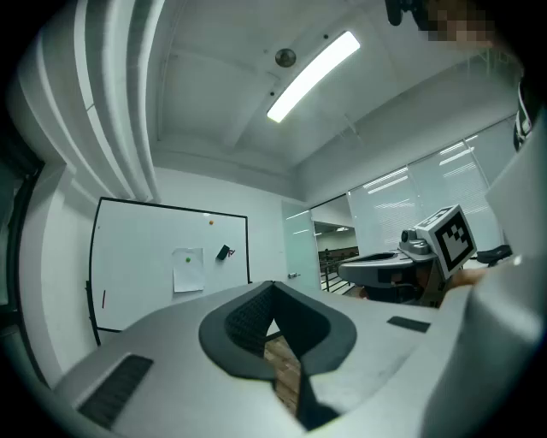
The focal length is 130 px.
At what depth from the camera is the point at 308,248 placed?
8.798 ft

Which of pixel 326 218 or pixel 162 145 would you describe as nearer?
pixel 162 145

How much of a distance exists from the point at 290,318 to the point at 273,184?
288.0 centimetres

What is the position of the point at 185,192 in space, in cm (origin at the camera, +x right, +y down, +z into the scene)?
(-120.7, -36.5, 156.4)

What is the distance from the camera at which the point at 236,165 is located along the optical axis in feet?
7.67

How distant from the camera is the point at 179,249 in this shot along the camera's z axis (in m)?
0.78

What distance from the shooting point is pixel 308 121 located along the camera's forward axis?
2003mm

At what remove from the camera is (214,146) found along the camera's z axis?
2122 mm

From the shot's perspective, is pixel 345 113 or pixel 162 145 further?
pixel 345 113

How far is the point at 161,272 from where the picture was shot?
2.194ft

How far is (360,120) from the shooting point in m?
1.96

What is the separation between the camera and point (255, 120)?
1898 millimetres

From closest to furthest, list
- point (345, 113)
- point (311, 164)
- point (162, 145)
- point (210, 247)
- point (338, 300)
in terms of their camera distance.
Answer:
point (338, 300), point (210, 247), point (162, 145), point (345, 113), point (311, 164)

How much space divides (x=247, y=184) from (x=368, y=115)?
2.86 meters

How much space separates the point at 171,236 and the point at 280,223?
1.86 m

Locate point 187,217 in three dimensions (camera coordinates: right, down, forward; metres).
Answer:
(-0.652, -0.012, 0.876)

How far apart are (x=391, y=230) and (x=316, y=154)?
2297 mm
